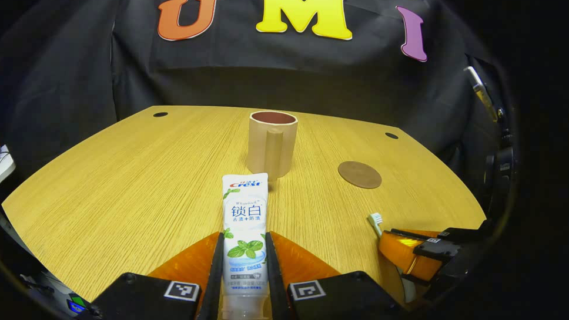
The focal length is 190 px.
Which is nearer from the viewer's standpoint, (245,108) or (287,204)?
(287,204)

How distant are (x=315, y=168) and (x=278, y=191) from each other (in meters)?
0.10

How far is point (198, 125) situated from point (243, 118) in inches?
5.26

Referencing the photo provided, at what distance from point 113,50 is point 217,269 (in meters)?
0.94

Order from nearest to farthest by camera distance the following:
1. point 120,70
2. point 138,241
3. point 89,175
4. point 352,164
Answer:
point 138,241 → point 89,175 → point 352,164 → point 120,70

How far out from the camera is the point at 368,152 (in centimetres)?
43.4

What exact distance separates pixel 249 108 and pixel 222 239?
1.901 ft

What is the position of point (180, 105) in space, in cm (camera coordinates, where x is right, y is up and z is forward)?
(-37.8, 23.5, 59.6)

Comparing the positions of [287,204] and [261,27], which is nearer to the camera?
[287,204]

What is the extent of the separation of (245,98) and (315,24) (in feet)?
1.35

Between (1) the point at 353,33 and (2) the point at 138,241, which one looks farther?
(1) the point at 353,33

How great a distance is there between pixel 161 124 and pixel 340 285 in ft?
1.78

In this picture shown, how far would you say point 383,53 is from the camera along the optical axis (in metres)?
0.52

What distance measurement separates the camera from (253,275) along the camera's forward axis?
104mm

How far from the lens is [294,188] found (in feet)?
0.92

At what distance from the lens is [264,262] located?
111 mm

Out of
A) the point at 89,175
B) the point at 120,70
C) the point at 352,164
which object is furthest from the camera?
the point at 120,70

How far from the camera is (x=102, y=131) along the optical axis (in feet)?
1.14

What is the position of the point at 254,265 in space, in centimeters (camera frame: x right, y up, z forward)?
(-1.6, -8.2, 10.9)

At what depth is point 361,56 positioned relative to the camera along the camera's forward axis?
0.54 metres

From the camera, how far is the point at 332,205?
0.26 m

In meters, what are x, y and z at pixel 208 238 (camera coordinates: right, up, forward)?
(-0.056, -0.070, 0.124)

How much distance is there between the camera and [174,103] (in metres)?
0.60
